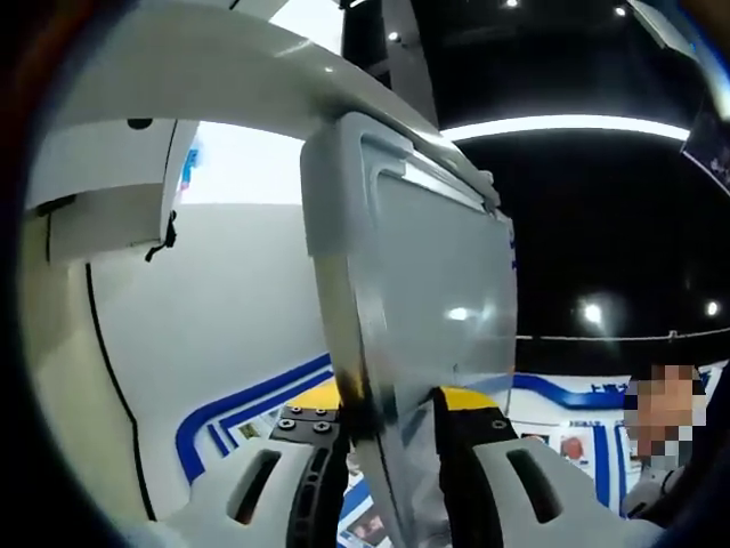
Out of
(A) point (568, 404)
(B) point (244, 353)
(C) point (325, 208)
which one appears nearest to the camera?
(C) point (325, 208)

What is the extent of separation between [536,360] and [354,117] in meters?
2.159

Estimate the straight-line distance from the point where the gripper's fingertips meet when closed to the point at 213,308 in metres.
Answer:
1.584

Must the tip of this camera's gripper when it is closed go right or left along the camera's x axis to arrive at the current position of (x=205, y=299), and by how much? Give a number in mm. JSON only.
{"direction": "left", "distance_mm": 1119}

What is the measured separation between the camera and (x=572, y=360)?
4.724 ft

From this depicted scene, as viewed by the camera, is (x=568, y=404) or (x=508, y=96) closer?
(x=568, y=404)

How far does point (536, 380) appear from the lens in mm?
1413

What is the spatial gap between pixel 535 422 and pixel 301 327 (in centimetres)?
180.6

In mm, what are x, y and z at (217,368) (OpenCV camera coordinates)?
(-1108, 617, 1241)

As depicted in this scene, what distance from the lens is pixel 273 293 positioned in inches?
64.27

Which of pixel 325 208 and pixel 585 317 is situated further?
pixel 585 317

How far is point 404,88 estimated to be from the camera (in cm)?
193.8

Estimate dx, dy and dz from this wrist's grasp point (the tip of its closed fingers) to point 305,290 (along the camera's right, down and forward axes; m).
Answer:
(-0.620, 0.069, 1.729)

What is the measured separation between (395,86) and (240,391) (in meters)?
3.110

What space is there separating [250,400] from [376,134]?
6.026 feet

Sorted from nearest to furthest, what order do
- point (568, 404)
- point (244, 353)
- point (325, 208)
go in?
point (325, 208) → point (568, 404) → point (244, 353)

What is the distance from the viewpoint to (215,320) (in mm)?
1264

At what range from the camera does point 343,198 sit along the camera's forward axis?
2.54 inches

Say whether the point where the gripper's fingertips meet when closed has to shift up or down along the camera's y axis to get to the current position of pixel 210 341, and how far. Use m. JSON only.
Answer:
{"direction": "down", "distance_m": 0.379}

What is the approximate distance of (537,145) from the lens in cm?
148.7

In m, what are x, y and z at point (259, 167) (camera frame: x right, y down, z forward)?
(-0.786, -0.686, 1.275)

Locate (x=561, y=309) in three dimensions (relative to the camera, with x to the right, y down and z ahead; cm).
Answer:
(150.7, 29.0, 161.5)

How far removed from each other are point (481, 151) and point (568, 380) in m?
2.010

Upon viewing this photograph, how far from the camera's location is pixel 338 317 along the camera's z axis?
7.1cm

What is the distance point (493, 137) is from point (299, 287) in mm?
2054

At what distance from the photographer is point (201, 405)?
1091 millimetres

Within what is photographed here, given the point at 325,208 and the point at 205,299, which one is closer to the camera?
the point at 325,208
